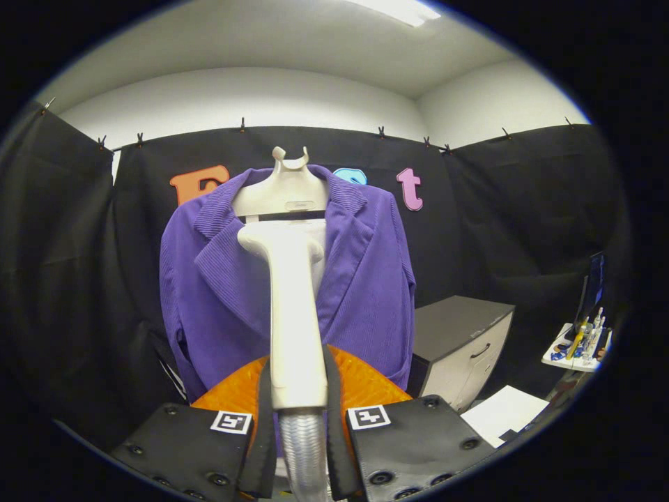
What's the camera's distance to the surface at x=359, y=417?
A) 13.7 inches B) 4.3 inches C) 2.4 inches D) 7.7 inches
C) 2.4 inches
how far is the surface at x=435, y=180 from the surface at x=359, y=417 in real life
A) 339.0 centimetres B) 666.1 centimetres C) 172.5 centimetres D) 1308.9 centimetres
C) 172.5 centimetres
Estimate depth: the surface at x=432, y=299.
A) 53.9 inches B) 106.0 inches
A) 53.9 inches
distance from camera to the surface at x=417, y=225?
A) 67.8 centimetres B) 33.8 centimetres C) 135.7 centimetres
C) 135.7 centimetres
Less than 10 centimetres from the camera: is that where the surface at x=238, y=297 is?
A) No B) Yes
A) No
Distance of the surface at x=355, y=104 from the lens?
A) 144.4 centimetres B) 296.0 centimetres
A) 144.4 centimetres
